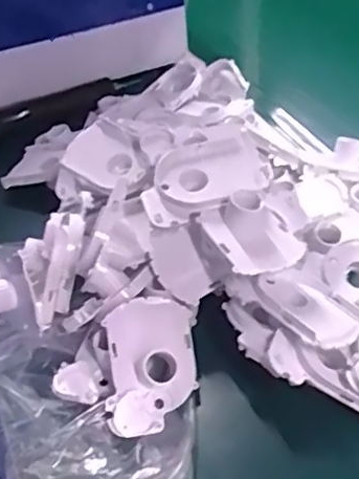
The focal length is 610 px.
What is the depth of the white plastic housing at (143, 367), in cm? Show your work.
Edges: (141, 297), (148, 435)
Physical size ≈ 10.5 cm
Size in pixels = √((148 − 141)² + (435 − 297)²) = 138 px
Distance = focal length × physical size ÷ size in pixels = 610 × 10.5 ÷ 138 = 46.4 cm
